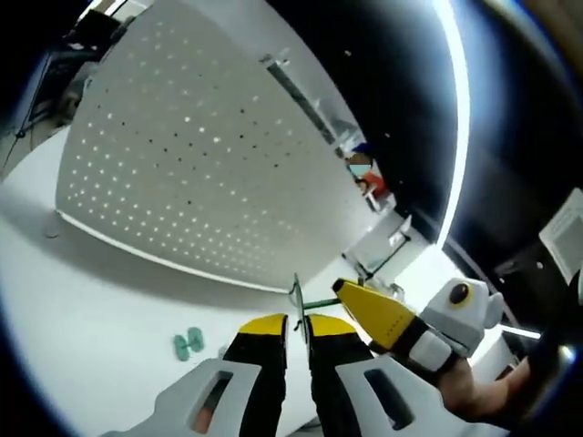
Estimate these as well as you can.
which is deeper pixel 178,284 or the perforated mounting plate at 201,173 pixel 178,284
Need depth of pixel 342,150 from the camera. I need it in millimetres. 2721 mm
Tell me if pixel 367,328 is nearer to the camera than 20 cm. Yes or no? yes
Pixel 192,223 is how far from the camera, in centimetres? 29.5 cm
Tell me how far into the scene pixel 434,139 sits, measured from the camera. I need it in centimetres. 212.6 cm
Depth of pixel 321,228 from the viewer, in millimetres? 463 mm
